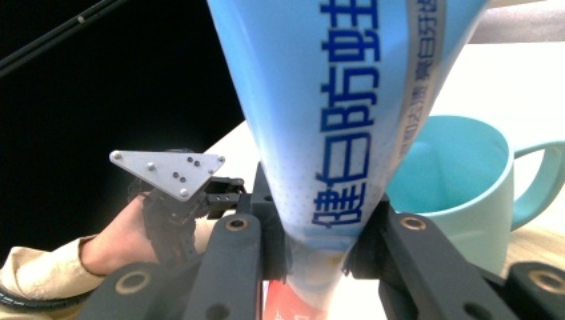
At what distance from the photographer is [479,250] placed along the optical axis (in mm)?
166

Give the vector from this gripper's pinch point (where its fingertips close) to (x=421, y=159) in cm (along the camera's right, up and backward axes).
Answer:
(9.8, 0.7, -10.8)

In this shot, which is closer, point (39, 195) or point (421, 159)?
point (421, 159)

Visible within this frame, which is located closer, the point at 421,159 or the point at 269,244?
the point at 269,244

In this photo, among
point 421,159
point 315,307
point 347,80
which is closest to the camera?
point 347,80

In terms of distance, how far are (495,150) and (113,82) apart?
1.271 metres

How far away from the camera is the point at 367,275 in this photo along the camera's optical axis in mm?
83

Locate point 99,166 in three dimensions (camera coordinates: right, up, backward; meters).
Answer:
(-0.756, -0.027, -1.192)

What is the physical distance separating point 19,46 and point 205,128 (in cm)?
69.3

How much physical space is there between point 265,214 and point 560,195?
0.253 metres

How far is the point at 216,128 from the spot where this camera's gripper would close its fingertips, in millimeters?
1293

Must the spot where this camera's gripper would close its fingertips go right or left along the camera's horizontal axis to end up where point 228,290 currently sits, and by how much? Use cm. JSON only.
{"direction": "left", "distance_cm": 1.8}

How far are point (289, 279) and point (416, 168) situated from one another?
0.173 metres

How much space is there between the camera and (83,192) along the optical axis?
47.11 inches

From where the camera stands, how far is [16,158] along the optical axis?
1.055 meters

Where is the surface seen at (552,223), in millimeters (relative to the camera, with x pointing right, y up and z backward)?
(193, -45, -205)

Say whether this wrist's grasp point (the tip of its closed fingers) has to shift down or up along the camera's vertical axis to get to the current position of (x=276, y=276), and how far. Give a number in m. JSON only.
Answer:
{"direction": "down", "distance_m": 0.028}

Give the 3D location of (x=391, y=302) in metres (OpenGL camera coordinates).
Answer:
(0.027, -0.035, -0.071)

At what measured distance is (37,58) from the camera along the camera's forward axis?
1.011 m

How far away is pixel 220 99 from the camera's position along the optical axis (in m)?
1.325

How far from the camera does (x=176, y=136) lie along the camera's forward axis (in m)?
1.289

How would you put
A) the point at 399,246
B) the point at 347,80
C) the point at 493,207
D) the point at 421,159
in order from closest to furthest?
the point at 347,80
the point at 399,246
the point at 493,207
the point at 421,159

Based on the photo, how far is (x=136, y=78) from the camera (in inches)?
45.46

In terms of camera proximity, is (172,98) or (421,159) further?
(172,98)

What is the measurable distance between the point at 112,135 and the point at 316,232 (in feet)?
4.312

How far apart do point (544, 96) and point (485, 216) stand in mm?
235

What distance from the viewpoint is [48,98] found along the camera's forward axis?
105.2cm
